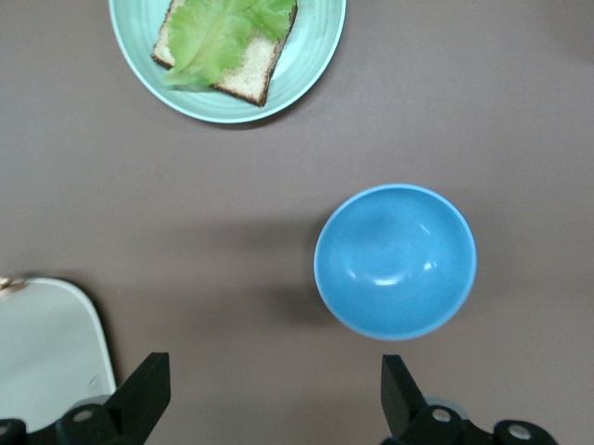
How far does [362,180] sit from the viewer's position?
13.41 inches

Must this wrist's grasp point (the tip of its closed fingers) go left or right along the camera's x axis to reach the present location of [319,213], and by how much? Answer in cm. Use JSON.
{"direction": "right", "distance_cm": 2.9}

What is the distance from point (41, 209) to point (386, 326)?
14.11 inches

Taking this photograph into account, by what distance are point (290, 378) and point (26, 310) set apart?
0.836 ft

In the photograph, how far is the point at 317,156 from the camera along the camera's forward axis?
338 millimetres

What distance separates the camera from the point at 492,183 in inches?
13.20

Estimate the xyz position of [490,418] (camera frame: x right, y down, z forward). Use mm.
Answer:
(203, 205, 379)

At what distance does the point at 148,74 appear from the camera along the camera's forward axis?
315mm

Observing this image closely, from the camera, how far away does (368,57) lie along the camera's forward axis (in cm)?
32.0

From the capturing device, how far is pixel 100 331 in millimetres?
367

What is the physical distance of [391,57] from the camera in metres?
0.319

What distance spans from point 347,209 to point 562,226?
21.4cm

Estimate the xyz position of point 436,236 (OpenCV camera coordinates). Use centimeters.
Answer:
(12.2, 0.9, 32.0)

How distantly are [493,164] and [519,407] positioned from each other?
25.7 cm

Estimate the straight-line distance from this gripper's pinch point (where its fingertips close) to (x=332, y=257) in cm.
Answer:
16.8

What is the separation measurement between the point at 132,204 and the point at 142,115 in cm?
8.7

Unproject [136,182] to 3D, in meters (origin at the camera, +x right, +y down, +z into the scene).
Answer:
(-0.160, -0.044, 0.351)

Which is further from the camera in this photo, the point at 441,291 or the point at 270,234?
the point at 270,234

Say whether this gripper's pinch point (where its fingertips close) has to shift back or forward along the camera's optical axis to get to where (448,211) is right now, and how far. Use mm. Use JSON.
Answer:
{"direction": "forward", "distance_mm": 129}

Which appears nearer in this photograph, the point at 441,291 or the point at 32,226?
the point at 441,291

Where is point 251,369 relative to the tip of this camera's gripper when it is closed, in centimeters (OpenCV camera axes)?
(-4.1, 9.0, 21.8)

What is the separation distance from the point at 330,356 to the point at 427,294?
0.122 meters

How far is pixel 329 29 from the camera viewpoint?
30.5 centimetres

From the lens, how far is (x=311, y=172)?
34.1cm

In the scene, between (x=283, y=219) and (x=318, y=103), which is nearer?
(x=318, y=103)
